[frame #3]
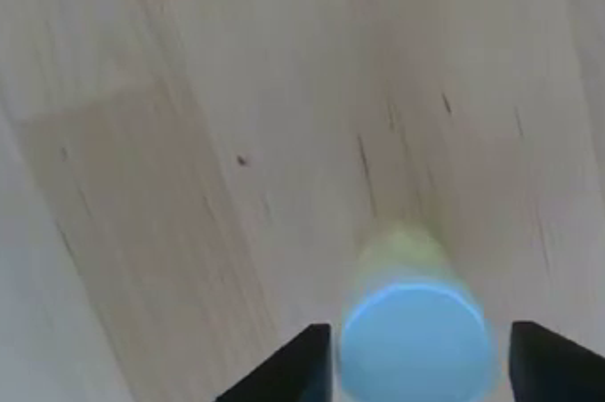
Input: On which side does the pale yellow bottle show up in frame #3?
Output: right
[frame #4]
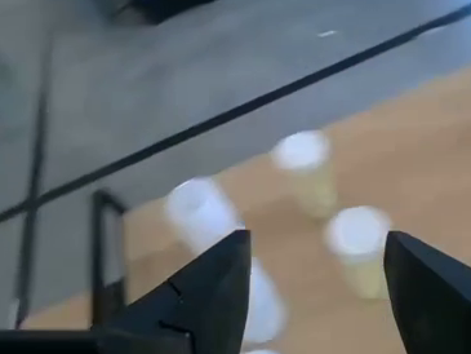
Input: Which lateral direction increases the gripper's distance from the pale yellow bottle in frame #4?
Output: left
